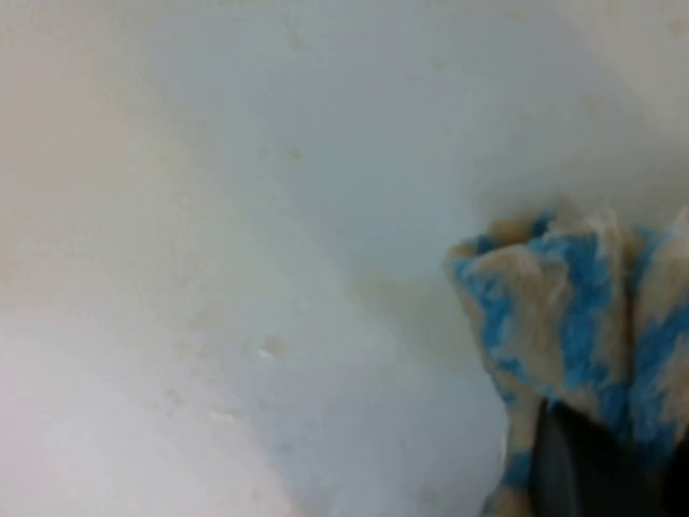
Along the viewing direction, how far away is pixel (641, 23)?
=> 12.1 cm
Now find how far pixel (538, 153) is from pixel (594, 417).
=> 5.1 cm
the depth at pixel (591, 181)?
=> 12.6 cm
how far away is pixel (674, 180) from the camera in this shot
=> 12.3 cm
